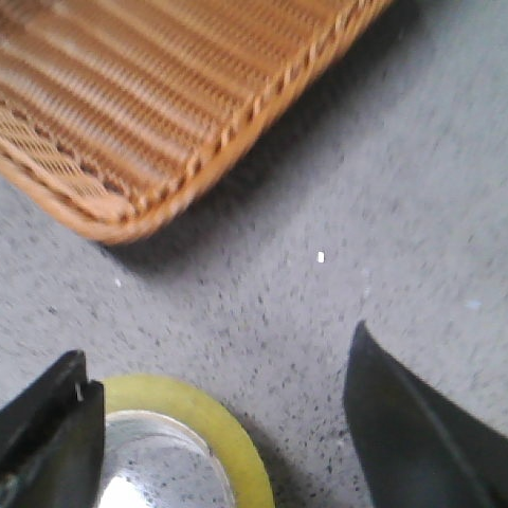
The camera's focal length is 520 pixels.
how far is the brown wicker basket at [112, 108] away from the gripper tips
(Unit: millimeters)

Roughly 249mm.

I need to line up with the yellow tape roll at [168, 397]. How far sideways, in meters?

Around 0.020m left.

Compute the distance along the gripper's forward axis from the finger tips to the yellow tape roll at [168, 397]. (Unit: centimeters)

7.6cm along the approach axis.

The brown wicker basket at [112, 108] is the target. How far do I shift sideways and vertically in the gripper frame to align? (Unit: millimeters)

The gripper should go 65mm left and 34mm up.

